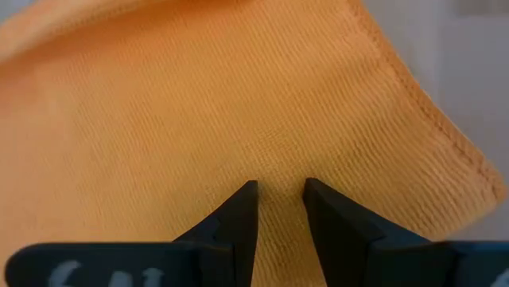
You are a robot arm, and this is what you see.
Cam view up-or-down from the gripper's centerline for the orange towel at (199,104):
up
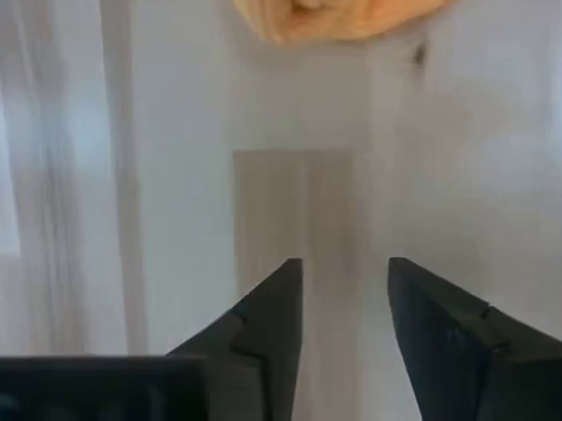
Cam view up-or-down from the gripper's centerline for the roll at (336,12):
up
